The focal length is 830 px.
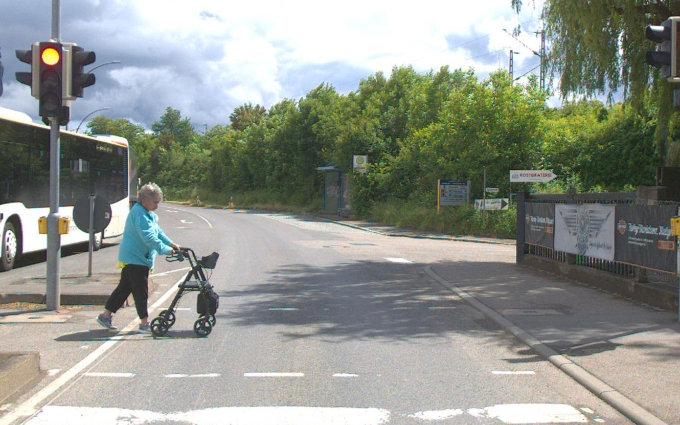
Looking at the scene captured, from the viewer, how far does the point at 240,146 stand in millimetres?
79321

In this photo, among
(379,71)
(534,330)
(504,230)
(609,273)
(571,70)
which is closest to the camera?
(534,330)

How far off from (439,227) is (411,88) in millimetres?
16254

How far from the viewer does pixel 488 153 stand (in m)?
34.6

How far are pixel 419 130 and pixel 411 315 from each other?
32.0 meters

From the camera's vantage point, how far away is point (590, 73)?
63.2 ft

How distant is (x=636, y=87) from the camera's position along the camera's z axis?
21113mm

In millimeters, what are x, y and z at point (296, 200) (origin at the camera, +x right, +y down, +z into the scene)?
(-3448, -895, 65591)

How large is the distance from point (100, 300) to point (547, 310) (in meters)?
5.59

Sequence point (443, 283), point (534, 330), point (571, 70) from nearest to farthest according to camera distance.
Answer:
1. point (534, 330)
2. point (443, 283)
3. point (571, 70)

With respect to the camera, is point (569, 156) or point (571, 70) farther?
point (569, 156)

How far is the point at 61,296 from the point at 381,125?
3759 cm

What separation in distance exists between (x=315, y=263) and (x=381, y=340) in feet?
30.3

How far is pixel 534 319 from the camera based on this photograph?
9.56 metres

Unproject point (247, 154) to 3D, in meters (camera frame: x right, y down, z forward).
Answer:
(-8.89, -5.37, 79.61)

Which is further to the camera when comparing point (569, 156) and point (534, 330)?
point (569, 156)

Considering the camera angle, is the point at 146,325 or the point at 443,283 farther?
the point at 443,283

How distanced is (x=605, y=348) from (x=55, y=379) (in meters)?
4.86

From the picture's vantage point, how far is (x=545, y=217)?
51.9 feet

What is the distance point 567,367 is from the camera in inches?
281

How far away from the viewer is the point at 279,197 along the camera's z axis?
222ft

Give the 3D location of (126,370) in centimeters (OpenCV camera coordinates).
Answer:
(-181, 128, 705)

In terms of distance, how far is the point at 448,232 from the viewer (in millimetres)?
34263
